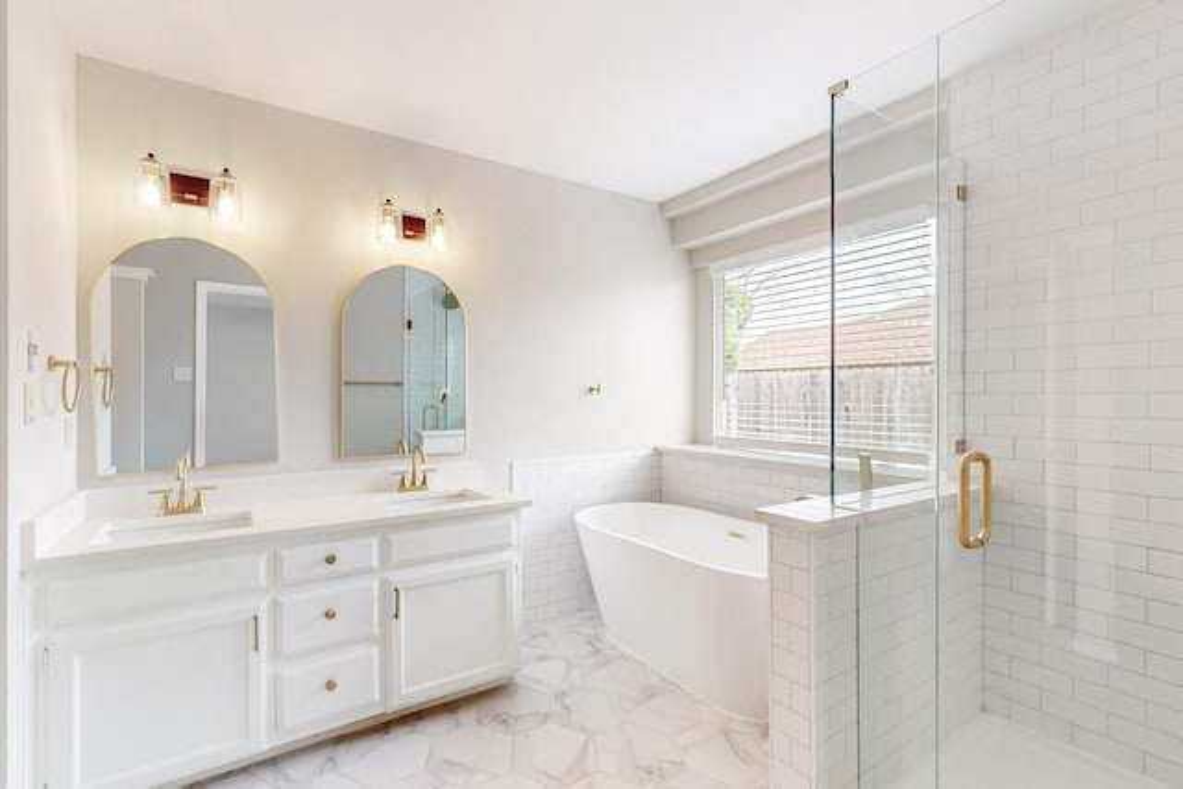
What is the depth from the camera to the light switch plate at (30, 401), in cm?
164.4
